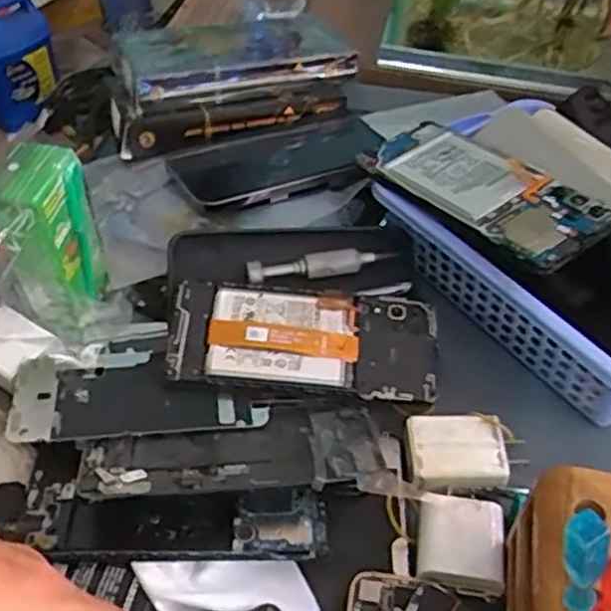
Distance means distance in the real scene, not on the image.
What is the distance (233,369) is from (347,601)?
0.142m

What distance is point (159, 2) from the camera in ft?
6.514

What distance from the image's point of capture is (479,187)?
46.8 cm

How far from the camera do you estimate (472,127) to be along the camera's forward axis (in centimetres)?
52.4

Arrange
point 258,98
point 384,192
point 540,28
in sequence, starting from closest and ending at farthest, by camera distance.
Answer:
point 384,192, point 258,98, point 540,28

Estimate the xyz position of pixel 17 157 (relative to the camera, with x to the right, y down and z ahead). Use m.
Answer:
(-0.163, -0.084, 0.426)

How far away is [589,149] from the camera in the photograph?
48.6 cm

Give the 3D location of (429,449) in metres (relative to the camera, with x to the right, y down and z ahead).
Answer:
(0.067, 0.078, 0.412)

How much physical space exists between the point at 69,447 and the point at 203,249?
0.151 m

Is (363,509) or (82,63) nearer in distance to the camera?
(363,509)

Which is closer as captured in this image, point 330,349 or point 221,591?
point 221,591

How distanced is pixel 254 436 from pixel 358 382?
6.8cm

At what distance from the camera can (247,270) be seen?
480mm

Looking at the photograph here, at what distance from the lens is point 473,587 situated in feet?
1.200

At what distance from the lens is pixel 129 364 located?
0.457 m

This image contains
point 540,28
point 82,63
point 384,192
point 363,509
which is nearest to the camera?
point 363,509

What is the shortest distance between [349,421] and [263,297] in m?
0.096

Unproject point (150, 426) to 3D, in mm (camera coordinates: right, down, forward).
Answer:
(-85, 66, 415)

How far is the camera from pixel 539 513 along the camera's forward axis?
320mm

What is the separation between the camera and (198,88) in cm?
56.0

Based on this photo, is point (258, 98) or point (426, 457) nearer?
point (426, 457)

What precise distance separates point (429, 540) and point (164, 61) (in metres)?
0.403

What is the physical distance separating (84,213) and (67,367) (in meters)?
0.092
